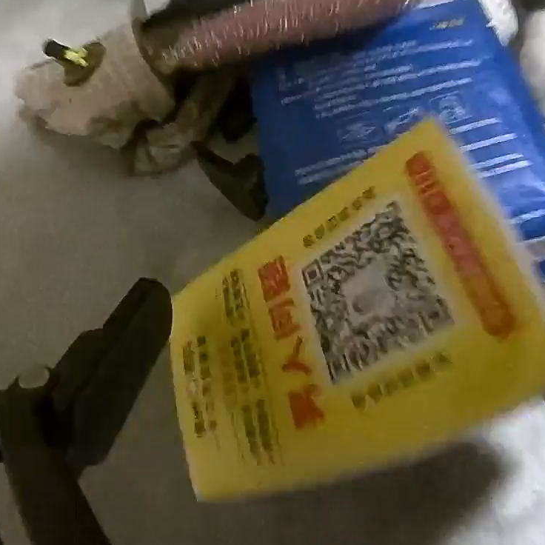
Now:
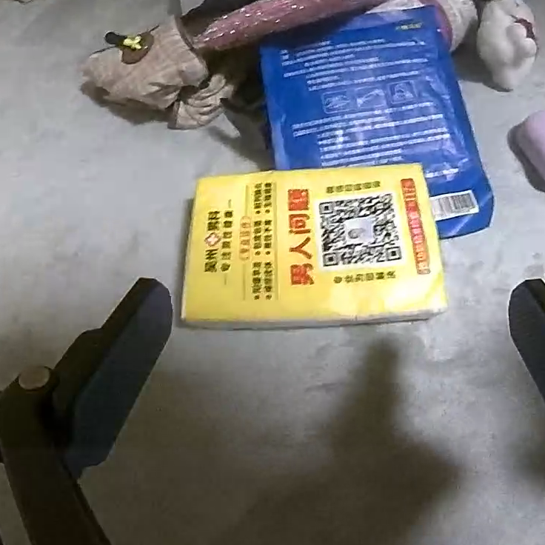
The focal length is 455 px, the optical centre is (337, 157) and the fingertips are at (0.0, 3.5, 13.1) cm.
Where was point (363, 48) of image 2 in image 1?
[389, 56]
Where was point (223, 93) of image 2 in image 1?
[195, 130]
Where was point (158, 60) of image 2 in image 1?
[108, 83]
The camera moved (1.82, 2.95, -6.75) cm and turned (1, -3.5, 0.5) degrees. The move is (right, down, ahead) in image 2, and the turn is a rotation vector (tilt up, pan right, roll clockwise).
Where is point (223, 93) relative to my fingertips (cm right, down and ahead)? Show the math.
Same point in image 1: (195, 130)
Lens distortion: small
Corrected for the turn = (195, 130) rotated by (-1, 3.5, -0.5) degrees = (225, 139)
Shift in y = 139 - 93 = 46 px
Pixels from centre = 139 - 157 = -18 px
Depth = (focal length * move down - pixels from centre * move ahead) / shift = (455 * 2.95 - (-18) * (-6.75)) / 46 = (1342.25 - 121.5) / 46 = 1220.75 / 46 = 26.5 cm
Right of the camera: about -6.8 cm
Down from the camera: about -3.8 cm
Offset = (right, down, depth) - fingertips = (-6.8, -3.8, 26.5) - (0.0, 3.5, 13.1) = (-6.8, -7.3, 13.4) cm
Is that point where the fingertips would close? no
